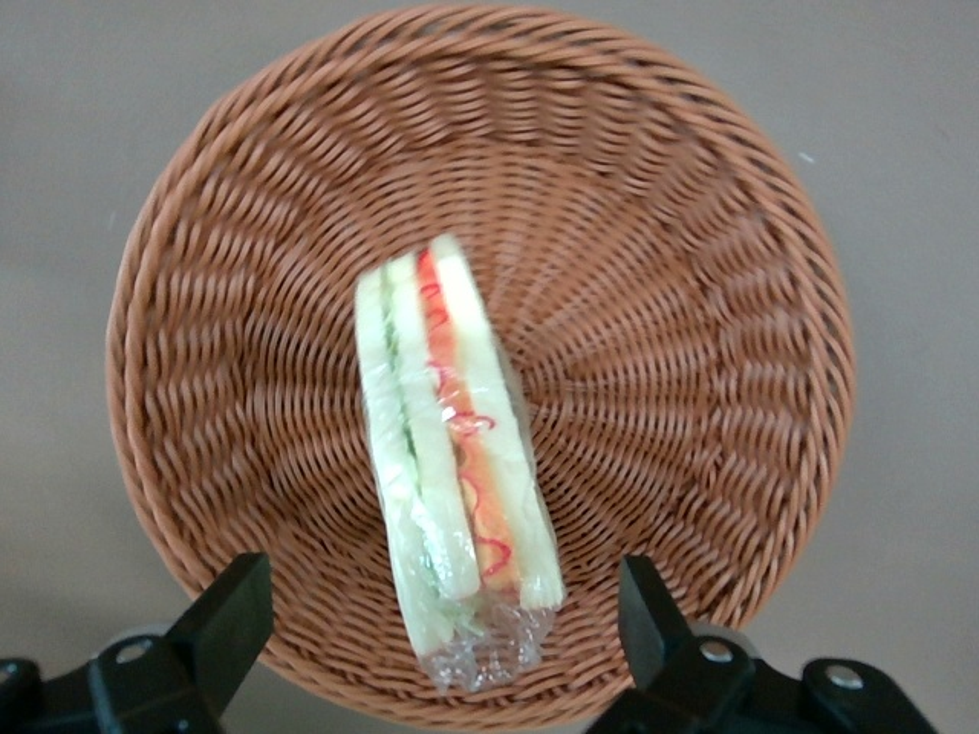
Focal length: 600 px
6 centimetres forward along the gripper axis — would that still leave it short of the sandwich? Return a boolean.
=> false
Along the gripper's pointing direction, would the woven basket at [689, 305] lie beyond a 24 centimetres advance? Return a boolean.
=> false
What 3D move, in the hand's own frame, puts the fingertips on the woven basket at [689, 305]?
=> 9.9 centimetres right; 6.6 centimetres up; 11.1 centimetres forward
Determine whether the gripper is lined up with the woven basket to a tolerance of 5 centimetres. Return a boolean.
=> false
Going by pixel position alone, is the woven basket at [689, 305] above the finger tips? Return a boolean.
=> true
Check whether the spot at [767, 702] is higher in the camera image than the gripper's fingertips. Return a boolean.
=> false
